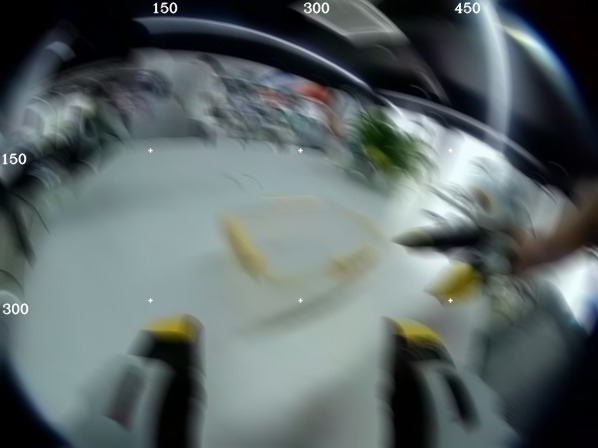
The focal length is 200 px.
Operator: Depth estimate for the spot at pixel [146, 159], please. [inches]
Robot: From the lens, the spot at pixel [146, 159] is about 18.9 inches away.
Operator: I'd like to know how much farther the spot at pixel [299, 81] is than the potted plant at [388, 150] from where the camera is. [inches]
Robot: Compared with the potted plant at [388, 150], the spot at pixel [299, 81] is farther from the lens by 155.3 inches.
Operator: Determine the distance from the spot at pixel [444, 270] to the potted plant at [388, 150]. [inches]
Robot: Taking depth into account, the spot at pixel [444, 270] and the potted plant at [388, 150] are 20.8 inches apart.
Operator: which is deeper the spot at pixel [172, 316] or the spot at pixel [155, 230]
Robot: In terms of distance to the camera, between the spot at pixel [172, 316] and the spot at pixel [155, 230] the larger belongs to the spot at pixel [155, 230].
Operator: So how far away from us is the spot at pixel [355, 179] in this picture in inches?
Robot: The spot at pixel [355, 179] lies at roughly 33.1 inches from the camera.
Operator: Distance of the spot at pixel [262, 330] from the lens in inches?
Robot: The spot at pixel [262, 330] sits 6.4 inches from the camera.
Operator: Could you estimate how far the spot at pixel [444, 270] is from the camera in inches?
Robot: From the look of it, the spot at pixel [444, 270] is 13.7 inches from the camera.
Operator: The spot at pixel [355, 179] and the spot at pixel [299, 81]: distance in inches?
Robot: The estimated distance from the spot at pixel [299, 81] to the spot at pixel [355, 179] is 223.8 inches.
